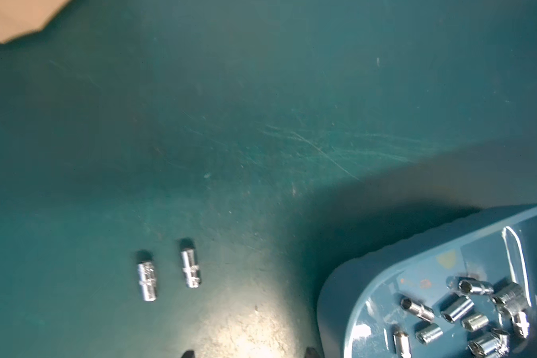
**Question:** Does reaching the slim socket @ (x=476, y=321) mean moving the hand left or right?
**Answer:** right

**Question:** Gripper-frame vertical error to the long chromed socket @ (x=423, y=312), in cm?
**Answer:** down by 10.6cm

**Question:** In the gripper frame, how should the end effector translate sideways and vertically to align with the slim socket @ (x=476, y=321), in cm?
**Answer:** right by 20.8cm, then down by 12.3cm

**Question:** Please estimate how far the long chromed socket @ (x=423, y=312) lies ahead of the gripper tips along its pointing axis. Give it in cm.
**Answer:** approx. 10.2cm

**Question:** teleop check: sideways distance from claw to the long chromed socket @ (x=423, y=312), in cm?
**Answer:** right by 15.1cm

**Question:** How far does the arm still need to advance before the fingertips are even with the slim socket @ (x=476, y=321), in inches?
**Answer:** approx. 4.2in

